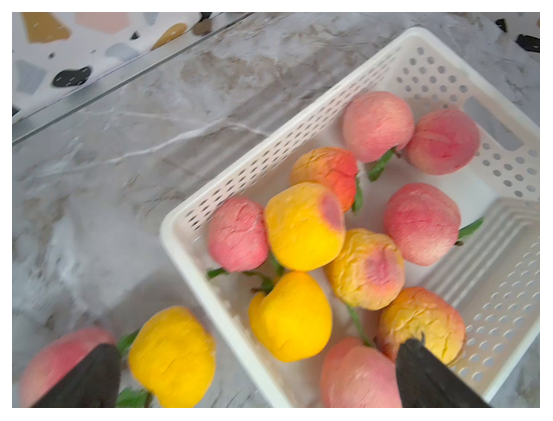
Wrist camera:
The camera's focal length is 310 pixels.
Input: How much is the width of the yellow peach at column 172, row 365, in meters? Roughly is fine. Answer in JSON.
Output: {"answer_m": 0.07}
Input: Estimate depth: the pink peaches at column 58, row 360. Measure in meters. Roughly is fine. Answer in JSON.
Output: {"answer_m": 0.23}
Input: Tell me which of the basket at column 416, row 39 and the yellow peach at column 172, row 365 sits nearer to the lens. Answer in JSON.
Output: {"answer": "yellow peach"}
